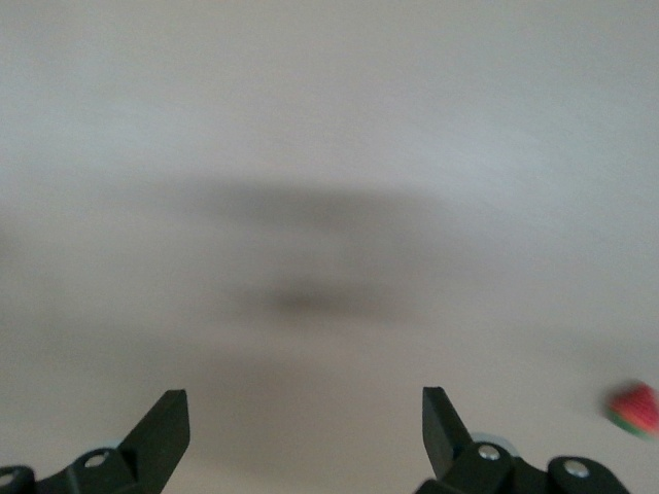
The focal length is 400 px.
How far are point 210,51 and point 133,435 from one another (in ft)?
1.03

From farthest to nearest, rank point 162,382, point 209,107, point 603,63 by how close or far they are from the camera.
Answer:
point 162,382
point 209,107
point 603,63

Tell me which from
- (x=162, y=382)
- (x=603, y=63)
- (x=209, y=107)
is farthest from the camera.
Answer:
(x=162, y=382)

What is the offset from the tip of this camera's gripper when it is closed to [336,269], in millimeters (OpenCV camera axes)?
(14, -42, 179)

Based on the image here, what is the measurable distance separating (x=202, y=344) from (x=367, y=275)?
176 millimetres

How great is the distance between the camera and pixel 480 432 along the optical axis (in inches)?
13.43

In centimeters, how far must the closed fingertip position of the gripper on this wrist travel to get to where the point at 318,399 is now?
21.9

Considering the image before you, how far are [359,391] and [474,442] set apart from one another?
0.26 meters

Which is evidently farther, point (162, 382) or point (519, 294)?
point (162, 382)

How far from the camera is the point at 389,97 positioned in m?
0.31

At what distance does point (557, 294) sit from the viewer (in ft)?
1.02

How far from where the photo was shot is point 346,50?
1.022 ft

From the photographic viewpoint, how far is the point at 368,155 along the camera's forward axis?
32.3 cm

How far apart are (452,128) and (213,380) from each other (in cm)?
31.5

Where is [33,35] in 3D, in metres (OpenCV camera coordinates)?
(-0.273, -0.195, 0.362)

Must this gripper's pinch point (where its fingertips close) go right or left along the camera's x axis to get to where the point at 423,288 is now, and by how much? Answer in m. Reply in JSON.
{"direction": "right", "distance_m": 0.087}

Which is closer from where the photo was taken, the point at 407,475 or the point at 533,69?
the point at 533,69

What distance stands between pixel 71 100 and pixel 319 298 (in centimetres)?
29.4

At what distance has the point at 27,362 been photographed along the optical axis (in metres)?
0.43

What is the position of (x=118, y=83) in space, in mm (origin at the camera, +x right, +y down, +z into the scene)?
(-191, -148, 354)

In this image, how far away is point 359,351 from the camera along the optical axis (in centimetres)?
35.2

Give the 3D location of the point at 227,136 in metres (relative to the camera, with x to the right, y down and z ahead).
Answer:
(-0.091, -0.097, 0.343)

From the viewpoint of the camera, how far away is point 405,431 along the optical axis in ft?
1.16

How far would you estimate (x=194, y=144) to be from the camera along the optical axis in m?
0.35

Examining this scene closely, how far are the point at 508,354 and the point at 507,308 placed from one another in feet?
0.13

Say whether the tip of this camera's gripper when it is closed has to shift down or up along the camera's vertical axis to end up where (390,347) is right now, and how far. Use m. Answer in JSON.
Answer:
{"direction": "down", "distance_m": 0.026}

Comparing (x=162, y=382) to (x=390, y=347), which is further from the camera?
(x=162, y=382)
